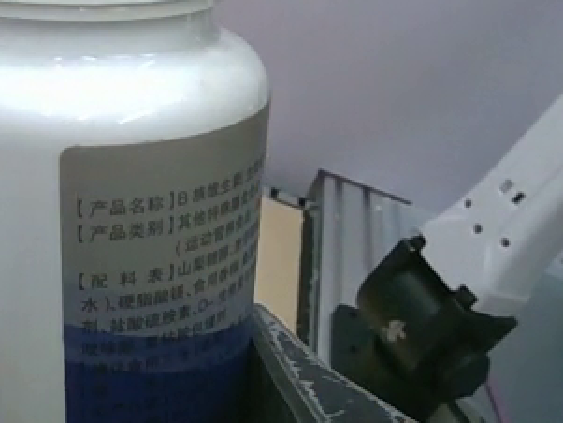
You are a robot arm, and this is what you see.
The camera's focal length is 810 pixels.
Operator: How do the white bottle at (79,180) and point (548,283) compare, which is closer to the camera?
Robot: The white bottle at (79,180), I think.
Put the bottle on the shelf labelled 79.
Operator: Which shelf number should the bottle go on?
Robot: The bottle should go on shelf 79.
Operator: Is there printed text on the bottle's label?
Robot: Yes, there is.
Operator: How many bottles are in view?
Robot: There is one bottle in view.
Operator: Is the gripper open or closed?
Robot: I can't tell for sure, since only one dark jaw-like part is plainly visible.
